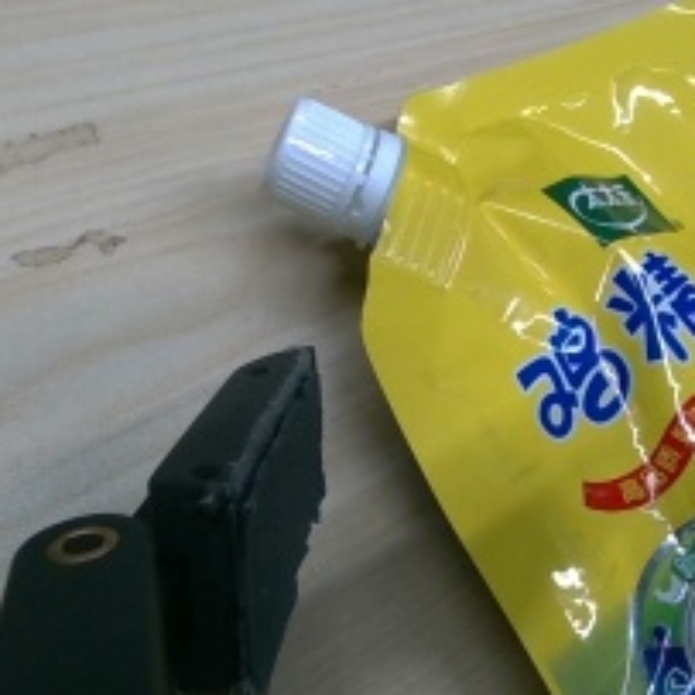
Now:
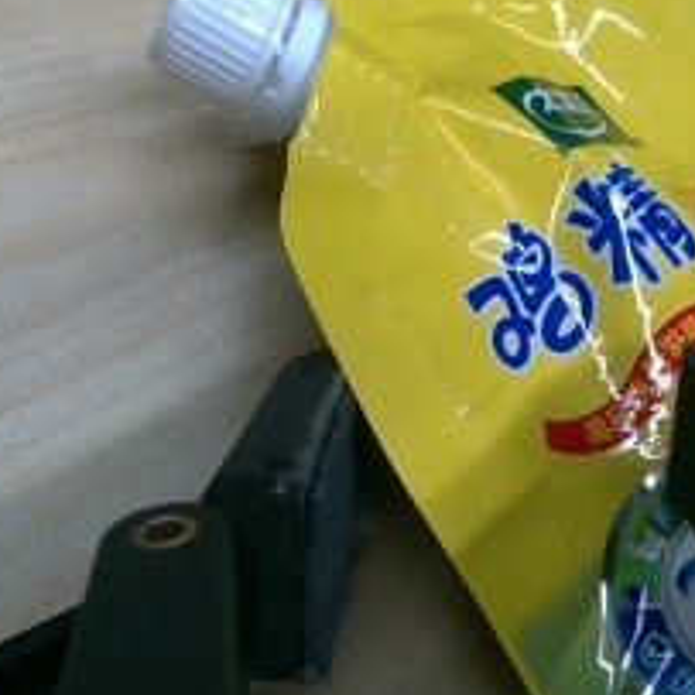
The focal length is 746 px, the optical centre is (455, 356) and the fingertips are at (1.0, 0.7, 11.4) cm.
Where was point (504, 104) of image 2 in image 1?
[553, 204]
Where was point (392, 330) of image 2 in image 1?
[451, 409]
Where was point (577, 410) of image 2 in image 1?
[613, 472]
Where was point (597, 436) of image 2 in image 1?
[631, 495]
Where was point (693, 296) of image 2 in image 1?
out of view
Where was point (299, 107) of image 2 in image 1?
[378, 224]
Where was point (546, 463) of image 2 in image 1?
[584, 519]
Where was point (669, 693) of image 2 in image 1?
out of view
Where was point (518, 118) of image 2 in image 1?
[565, 216]
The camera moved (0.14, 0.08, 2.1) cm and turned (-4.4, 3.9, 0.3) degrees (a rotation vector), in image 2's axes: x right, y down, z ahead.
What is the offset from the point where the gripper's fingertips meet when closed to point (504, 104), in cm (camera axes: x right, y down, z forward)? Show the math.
In image 1: (553, 204)
Lens distortion: small
With the camera's turn undone = (553, 204) rotated by (4.4, -3.9, -0.3) degrees = (502, 144)
Disparity in y = 144 - 104 = 40 px
Pixels from centre = 144 - 356 = -212 px
Depth = (focal length * move down - pixels from centre * move ahead) / disparity = (746 * 0.08 - (-212) * 2.1) / 40 = (59.68 - (-445.2)) / 40 = 504.88 / 40 = 12.6 cm
Right of the camera = (x - centre x) * depth / focal length = (504 - 455) * 12.6 / 746 = 0.8 cm
Down from the camera = (y - centre y) * depth / focal length = (104 - 356) * 12.6 / 746 = -4.3 cm
Offset = (right, down, depth) - fingertips = (0.8, -4.3, 12.6) - (1.0, 0.7, 11.4) = (-0.2, -5.0, 1.2) cm
If I closed now, would that point be between the fingertips? no
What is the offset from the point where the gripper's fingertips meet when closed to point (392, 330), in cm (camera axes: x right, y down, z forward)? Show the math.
In image 1: (451, 409)
Lens distortion: too large to triangulate
Depth: about 9.4 cm
Right of the camera = (x - centre x) * depth / focal length = (392 - 455) * 9.4 / 746 = -0.8 cm
Down from the camera = (y - centre y) * depth / focal length = (330 - 356) * 9.4 / 746 = -0.3 cm
Offset = (right, down, depth) - fingertips = (-0.8, -0.3, 9.4) - (1.0, 0.7, 11.4) = (-1.8, -1.0, -2.0) cm
If I closed now, would that point be between the fingertips? maybe
